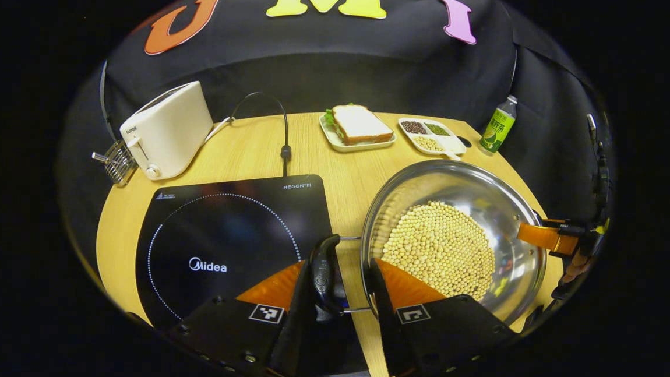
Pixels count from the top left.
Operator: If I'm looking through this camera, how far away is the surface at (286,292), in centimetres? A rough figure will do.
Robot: ~10 cm
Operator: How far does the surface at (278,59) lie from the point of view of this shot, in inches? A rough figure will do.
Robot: ~14 in
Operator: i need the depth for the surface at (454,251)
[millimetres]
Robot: ~185 mm
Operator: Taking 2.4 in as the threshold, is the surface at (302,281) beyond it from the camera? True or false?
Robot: True
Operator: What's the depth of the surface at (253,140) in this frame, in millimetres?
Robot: ~357 mm
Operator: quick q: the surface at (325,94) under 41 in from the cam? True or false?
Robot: True
